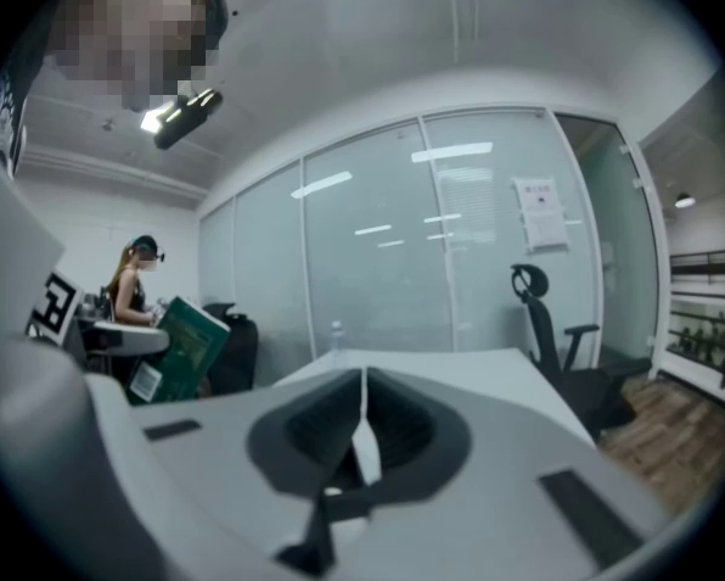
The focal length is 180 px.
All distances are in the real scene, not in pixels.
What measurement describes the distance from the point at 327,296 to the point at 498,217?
132.0cm

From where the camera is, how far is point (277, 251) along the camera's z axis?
1603mm

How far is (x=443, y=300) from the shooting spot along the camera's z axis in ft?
3.630

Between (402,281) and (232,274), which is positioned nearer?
(402,281)

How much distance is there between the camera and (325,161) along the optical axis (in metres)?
1.379

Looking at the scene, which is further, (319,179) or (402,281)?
(319,179)

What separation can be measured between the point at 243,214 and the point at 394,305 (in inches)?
76.66

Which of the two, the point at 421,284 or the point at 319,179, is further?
the point at 319,179

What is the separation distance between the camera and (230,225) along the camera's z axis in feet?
6.289

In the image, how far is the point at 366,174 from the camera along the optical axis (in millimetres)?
1247

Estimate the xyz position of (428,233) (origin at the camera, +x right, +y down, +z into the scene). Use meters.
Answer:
(0.431, -0.370, 1.116)

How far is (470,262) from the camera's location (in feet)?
3.388

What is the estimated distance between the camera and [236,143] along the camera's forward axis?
6.342 feet

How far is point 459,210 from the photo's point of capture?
1.032 m

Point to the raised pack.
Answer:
[187,345]

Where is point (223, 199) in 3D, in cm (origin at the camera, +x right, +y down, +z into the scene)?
(-193.4, -124.1, 200.3)

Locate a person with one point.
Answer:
[134,291]

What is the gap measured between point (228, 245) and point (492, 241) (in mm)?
2666

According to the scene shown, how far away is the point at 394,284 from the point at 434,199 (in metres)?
0.635
